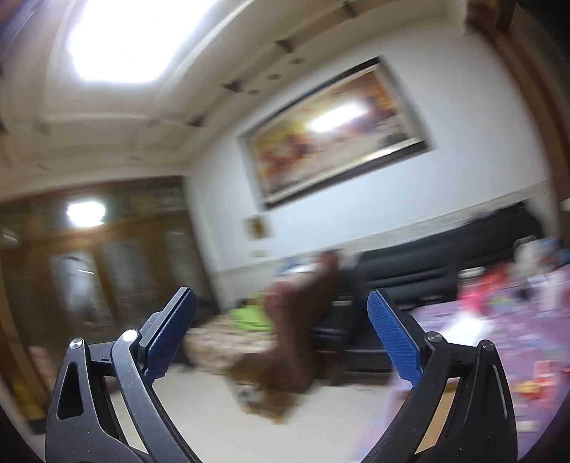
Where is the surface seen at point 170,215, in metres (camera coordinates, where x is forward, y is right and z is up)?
(3.046, -1.715, 0.264)

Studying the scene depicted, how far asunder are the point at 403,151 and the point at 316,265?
1.235 m

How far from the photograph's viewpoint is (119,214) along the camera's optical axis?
2447mm

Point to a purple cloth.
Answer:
(506,342)

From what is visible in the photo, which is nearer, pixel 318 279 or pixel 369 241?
pixel 318 279

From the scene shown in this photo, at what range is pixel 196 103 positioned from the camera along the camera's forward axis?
2.115 metres

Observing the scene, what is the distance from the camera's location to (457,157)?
1.311 meters

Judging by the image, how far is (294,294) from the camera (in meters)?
1.406

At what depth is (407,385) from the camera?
0.423 meters

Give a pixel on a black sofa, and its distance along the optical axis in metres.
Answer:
(438, 264), 1.345 metres

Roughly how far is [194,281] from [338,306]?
2.220 m

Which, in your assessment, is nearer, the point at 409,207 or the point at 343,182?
the point at 409,207

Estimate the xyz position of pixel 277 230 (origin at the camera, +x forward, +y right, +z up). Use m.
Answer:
(2.481, -0.053, 0.026)

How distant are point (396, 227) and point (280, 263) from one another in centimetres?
135.2

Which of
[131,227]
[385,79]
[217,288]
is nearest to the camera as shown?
[385,79]

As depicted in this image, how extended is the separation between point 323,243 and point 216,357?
1571 mm

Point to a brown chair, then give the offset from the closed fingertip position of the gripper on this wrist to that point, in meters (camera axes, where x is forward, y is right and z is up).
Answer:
(299, 321), offset (1.278, 0.119, -0.564)

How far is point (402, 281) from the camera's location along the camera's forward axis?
1.522 metres

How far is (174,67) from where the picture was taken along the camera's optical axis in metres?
1.454

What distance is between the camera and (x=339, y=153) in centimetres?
192.2
